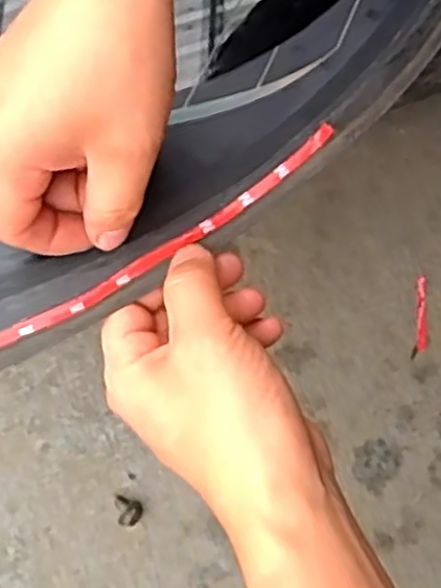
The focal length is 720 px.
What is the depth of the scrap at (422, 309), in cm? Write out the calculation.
Edges: (423, 275), (421, 353)
Real size: about 6.2 cm
Apparent size = sqrt((423 - 421)^2 + (353 - 275)^2) = 78 px
Distance = focal length * real size / apparent size = 720 * 6.2 / 78 = 57.2 cm
